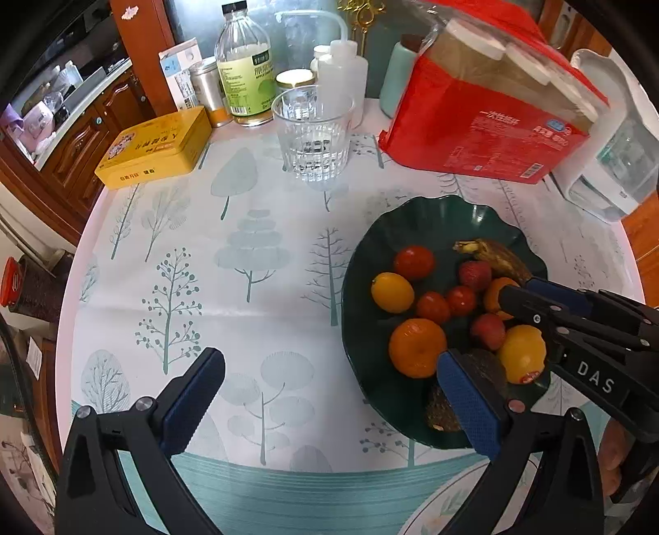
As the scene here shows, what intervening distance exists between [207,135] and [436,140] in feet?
1.024

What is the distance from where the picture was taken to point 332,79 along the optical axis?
0.233 metres

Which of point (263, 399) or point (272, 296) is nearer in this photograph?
point (263, 399)

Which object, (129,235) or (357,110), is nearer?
(129,235)

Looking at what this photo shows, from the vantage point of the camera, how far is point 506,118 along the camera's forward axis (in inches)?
6.72

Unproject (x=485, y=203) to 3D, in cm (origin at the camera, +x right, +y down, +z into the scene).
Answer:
(20.3, -9.7, 27.0)

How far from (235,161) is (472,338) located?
1.092 ft

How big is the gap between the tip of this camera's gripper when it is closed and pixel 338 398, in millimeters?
91

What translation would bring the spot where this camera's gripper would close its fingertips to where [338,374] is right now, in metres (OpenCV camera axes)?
(0.009, 0.045, 0.071)

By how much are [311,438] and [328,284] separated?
0.450 feet

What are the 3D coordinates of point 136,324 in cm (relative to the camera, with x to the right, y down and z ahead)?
(-20.4, 4.8, 21.0)

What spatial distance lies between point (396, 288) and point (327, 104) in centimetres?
23.2

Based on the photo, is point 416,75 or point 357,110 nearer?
point 416,75

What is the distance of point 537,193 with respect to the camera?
286 millimetres

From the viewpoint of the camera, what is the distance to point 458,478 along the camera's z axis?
0.529 ft

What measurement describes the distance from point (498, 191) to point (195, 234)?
0.389m

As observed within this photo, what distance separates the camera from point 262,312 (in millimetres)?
219

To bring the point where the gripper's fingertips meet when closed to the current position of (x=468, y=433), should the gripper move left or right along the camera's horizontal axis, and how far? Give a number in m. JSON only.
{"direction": "right", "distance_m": 0.054}

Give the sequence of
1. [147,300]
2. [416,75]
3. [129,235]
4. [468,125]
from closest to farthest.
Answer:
1. [416,75]
2. [468,125]
3. [147,300]
4. [129,235]

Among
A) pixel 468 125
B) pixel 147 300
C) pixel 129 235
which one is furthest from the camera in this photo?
pixel 129 235

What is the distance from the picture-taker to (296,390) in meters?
0.196

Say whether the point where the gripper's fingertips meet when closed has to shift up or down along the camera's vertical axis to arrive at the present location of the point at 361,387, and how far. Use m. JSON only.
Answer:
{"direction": "down", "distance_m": 0.044}

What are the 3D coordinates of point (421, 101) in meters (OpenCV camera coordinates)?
(0.089, -0.168, 0.185)

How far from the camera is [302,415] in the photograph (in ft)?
0.617

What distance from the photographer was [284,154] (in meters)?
0.254

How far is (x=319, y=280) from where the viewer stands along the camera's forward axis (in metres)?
0.230

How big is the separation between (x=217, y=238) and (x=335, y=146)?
0.155 meters
